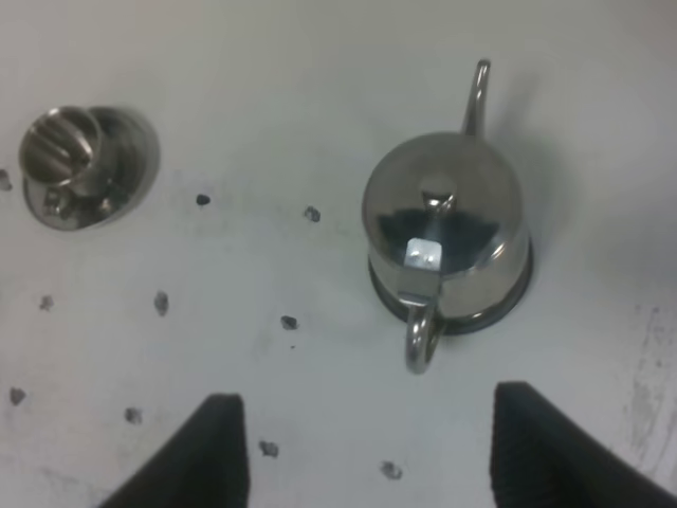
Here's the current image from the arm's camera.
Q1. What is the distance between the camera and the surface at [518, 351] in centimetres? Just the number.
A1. 35.4

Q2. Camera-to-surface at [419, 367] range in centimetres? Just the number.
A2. 30.9

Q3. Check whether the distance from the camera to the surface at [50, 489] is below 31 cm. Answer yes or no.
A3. No

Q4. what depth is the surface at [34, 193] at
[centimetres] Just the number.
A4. 44.2

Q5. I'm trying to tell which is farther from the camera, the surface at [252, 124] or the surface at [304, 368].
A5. surface at [252, 124]

